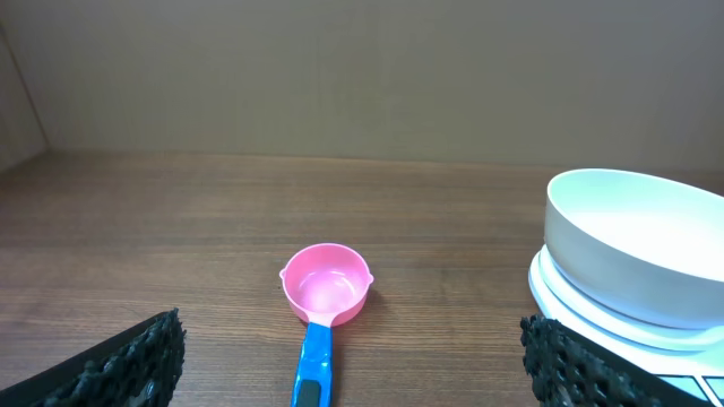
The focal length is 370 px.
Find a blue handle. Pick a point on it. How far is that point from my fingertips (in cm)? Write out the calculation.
Where the fingertips would meet: at (358, 334), depth: about 9.5 cm
Blue handle: at (312, 382), depth: about 24.4 cm
Ahead = object depth - fingertip depth = 24.4 - 9.5 = 14.9 cm
Right of the fingertips: about -3.2 cm
Down from the fingertips: about 8.6 cm
Distance = sqrt(ahead^2 + right^2 + down^2) = sqrt(14.9^2 + (-3.2)^2 + 8.6^2) = 17.5 cm
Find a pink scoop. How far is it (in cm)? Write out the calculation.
Position in the image: (325, 276)
Edges: (290, 302), (366, 264)
Size in pixels = sqrt((366 - 290)^2 + (302 - 264)^2) = 85 px
True size: about 7.2 cm
Depth = focal length * true size / size in pixels = 370 * 7.2 / 85 = 31.3 cm
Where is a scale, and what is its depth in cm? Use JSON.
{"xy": [677, 354], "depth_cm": 26.7}
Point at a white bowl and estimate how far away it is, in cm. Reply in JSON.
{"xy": [635, 224], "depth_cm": 36.0}
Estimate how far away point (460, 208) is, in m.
0.488
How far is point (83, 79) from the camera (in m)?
0.559
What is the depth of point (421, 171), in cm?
58.6
